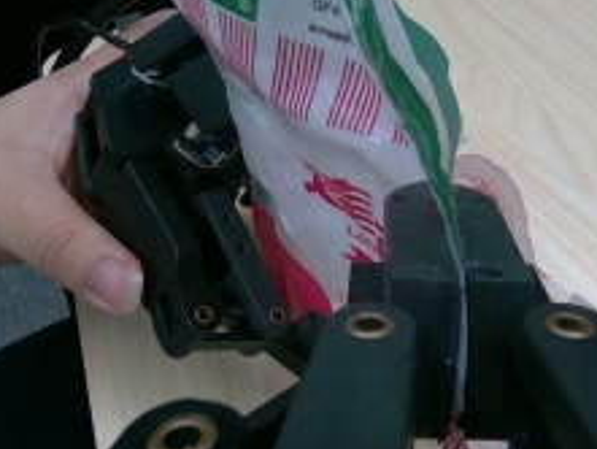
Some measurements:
<question>What's the distance from my viewpoint to point (482, 228), in cm? Roughly is fine. Answer in a sentence.</question>
<answer>From the lens, point (482, 228) is about 9 centimetres away.</answer>
<question>Estimate how far from the lens point (398, 79) is. Measure in cm. Roughly is fine. Answer in a sentence.</question>
<answer>The distance from the camera to point (398, 79) is 8 centimetres.</answer>
<question>I want the one farther from the camera, point (36, 131) or point (128, 147). Answer in a sentence.</question>
<answer>Of the two, point (36, 131) and point (128, 147), the farther is point (36, 131).</answer>
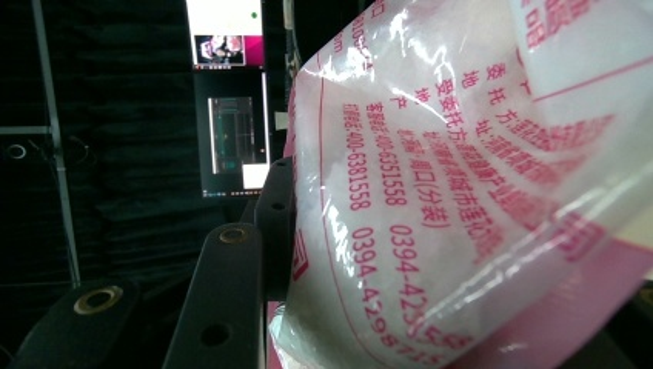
<question>What's the distance from my viewpoint to point (370, 223), in cm? Roughly is fine. Answer in a sentence.</question>
<answer>From the lens, point (370, 223) is about 7 centimetres away.</answer>
<question>Estimate how far from the lens point (259, 222) is. Measure in cm. Roughly is fine. Answer in a sentence.</question>
<answer>The distance from the camera to point (259, 222) is 9 centimetres.</answer>
<question>I want the one farther from the camera, point (607, 88) or point (395, 63). Answer in a sentence.</question>
<answer>Of the two, point (607, 88) and point (395, 63), the farther is point (395, 63).</answer>
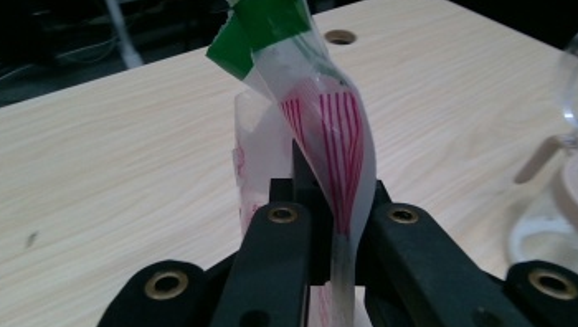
<question>What's the distance from my viewpoint to point (570, 227), in cm? Roughly is fine. Answer in a sentence.</question>
<answer>From the lens, point (570, 227) is about 22 centimetres away.</answer>
<question>Estimate how far from the lens point (71, 47) is. Measure in cm. Roughly is fine. Answer in a sentence.</question>
<answer>The distance from the camera to point (71, 47) is 175 centimetres.</answer>
<question>I want the one farther from the camera, point (412, 136) or point (10, 291). Answer in a sentence.</question>
<answer>Of the two, point (412, 136) and point (10, 291), the farther is point (412, 136).</answer>
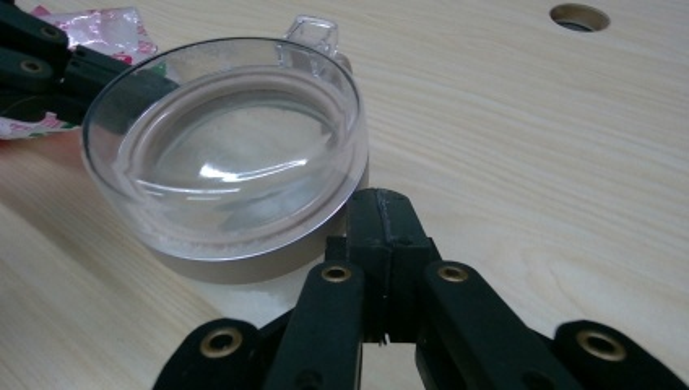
<question>What's the distance from my viewpoint to point (592, 160), in cm? Roughly is fine. Answer in a sentence.</question>
<answer>From the lens, point (592, 160) is about 22 centimetres away.</answer>
<question>Estimate how far from the lens point (675, 161) is. Measure in cm. Roughly is fine. Answer in a sentence.</question>
<answer>The distance from the camera to point (675, 161) is 22 centimetres.</answer>
<question>I want the one farther from the camera, point (446, 324) or point (225, 31). Answer in a sentence.</question>
<answer>Of the two, point (446, 324) and point (225, 31), the farther is point (225, 31).</answer>
